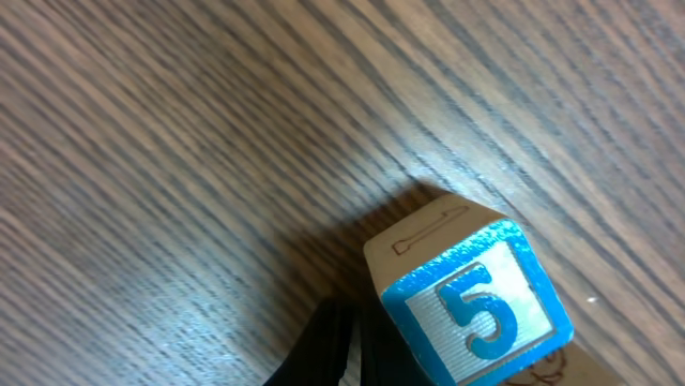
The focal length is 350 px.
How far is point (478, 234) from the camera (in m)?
0.071
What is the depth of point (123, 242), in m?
0.092
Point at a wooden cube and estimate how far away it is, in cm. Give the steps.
Pixel: (469, 299)
Edges: (399, 329), (533, 254)
Size in pixels = sqrt((533 - 399)^2 + (329 - 254)^2) = 154 px
True size: about 3.2 cm
Distance from the camera = focal length * true size / size in pixels = 350 * 3.2 / 154 = 7.3 cm
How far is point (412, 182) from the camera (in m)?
0.093
